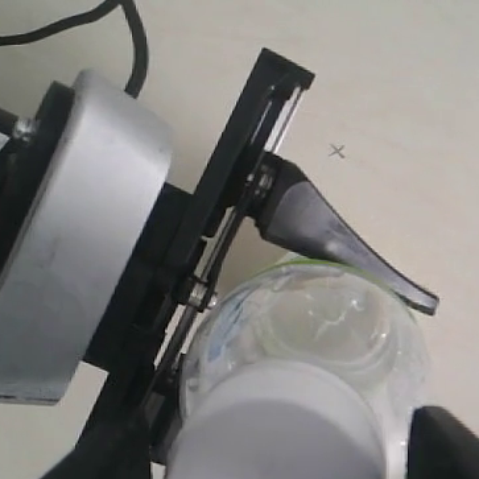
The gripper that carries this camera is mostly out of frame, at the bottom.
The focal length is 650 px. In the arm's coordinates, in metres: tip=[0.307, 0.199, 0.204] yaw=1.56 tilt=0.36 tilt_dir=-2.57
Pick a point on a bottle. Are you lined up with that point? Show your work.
Bottle: at (304, 372)
Spot straight below the gripper: (281, 458)
Gap right in the image ≈ 0.003 m
Gap up in the image ≈ 0.016 m
Image right, in the arm's axes = (cos(yaw), sin(yaw)) = (cos(1.56), sin(1.56)) = (0.011, 1.000)
Image up, in the arm's axes = (-sin(yaw), cos(yaw)) = (-1.000, 0.011)
Move = gap right × image right + gap up × image up = 0.003 × (0.011, 1.000) + 0.016 × (-1.000, 0.011) = (-0.016, 0.003) m
Goal = tip + move = (0.307, 0.199) + (-0.016, 0.003) = (0.291, 0.202) m
Distance to move = √((-0.016)² + 0.003²) = 0.016 m
Lined up (within 0.02 m)? 0.016 < 0.02, so yes
